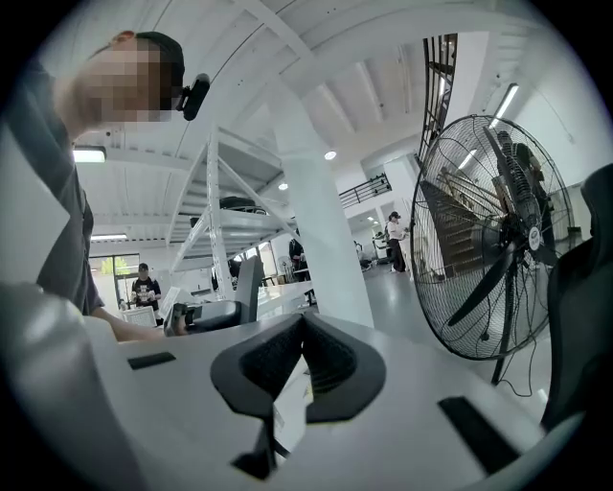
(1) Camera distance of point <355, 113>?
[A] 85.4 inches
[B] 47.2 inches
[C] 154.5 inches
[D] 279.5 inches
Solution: C
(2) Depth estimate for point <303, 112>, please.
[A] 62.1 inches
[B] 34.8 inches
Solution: B
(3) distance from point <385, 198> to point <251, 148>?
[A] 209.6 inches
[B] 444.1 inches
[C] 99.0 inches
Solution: A
